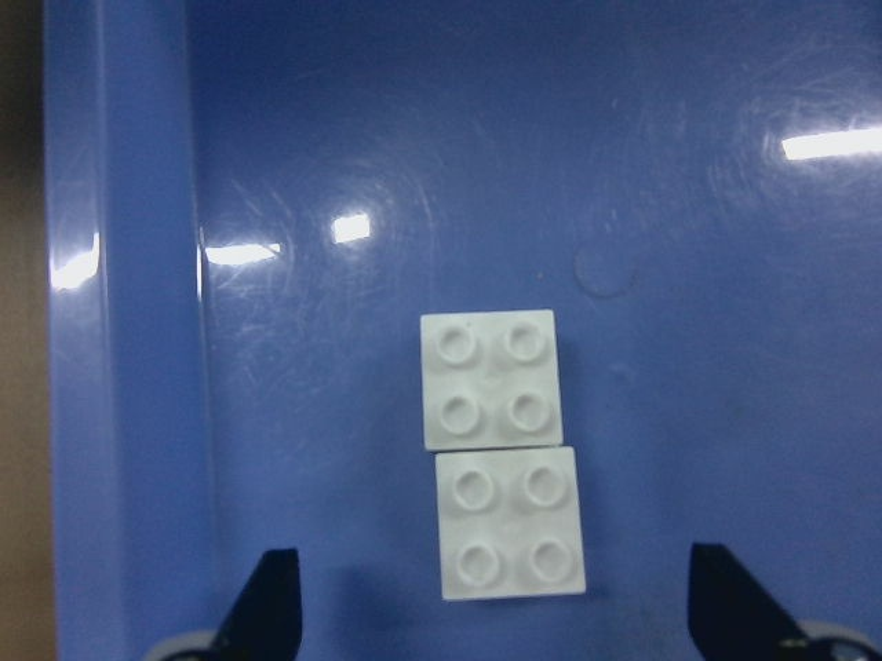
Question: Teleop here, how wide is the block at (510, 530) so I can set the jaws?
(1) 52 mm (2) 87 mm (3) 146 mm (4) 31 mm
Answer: (4)

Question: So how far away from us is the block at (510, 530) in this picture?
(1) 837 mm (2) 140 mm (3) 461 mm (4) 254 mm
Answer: (2)

